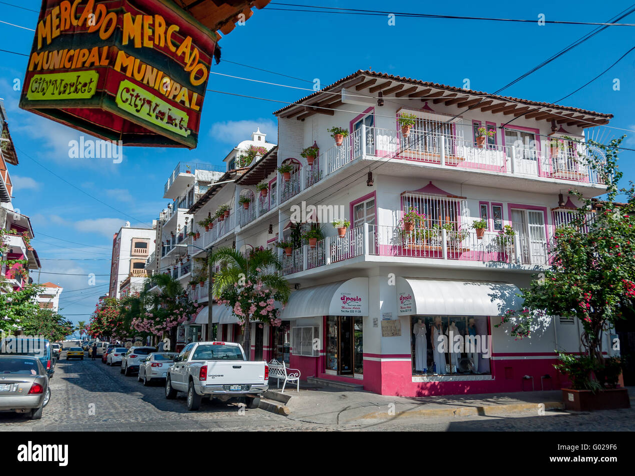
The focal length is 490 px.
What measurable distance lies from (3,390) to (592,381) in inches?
581

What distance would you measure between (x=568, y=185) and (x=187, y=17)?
17344mm

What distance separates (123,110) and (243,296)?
1614 centimetres

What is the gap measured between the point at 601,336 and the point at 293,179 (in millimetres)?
12959

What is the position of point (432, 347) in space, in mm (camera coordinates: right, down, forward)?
(3957, 3768, 17002)

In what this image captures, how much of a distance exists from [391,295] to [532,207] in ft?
23.4

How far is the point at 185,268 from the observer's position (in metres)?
38.3

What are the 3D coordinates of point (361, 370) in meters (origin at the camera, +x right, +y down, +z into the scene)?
(1.55, 4.68, 17.45)

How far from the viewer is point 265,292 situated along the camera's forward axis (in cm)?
1966

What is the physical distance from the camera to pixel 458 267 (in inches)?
665

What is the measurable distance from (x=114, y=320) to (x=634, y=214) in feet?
167

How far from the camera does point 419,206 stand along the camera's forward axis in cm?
1711

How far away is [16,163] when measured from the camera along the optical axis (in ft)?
93.5

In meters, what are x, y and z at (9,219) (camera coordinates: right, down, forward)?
(-21.27, -1.28, 34.11)

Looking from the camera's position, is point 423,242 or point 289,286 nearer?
point 423,242

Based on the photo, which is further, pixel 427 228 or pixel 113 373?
pixel 113 373

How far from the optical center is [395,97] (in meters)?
17.4

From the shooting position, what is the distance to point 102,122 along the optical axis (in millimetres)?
4456

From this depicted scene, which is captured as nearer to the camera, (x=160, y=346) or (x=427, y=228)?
(x=427, y=228)

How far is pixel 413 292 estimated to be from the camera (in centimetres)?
1527
